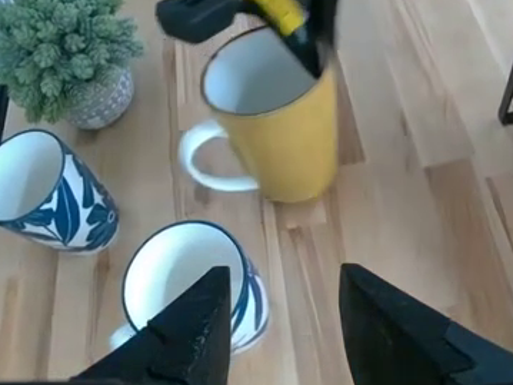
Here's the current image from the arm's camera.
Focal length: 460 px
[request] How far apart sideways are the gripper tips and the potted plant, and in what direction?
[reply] 0.175 m left.
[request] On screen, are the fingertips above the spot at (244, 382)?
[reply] Yes.
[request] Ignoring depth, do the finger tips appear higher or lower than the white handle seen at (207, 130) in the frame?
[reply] Lower.
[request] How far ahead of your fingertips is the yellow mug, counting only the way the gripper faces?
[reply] ~0.270 m.
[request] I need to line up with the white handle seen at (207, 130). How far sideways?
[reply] 0.036 m left.
